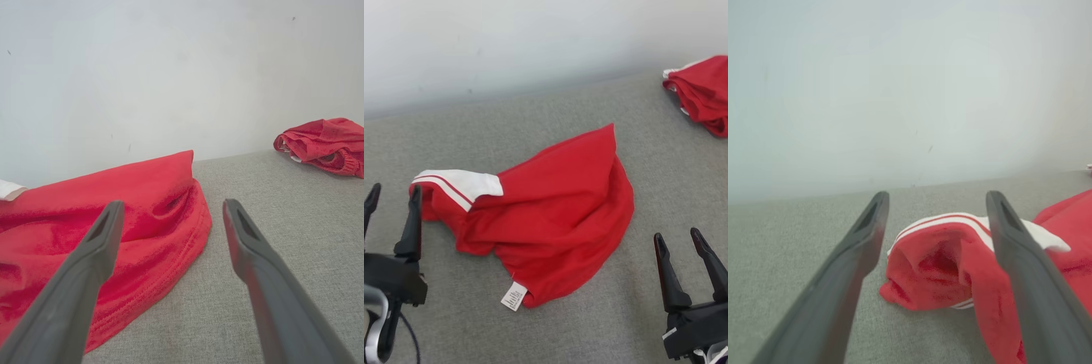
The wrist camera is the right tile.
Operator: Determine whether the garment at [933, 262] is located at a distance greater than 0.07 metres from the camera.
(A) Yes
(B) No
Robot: A
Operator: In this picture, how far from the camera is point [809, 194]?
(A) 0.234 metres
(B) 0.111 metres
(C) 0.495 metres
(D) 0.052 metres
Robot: C
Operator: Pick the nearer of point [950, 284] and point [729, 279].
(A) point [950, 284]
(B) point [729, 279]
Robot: A
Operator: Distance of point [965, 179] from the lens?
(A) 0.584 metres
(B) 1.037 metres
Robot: A
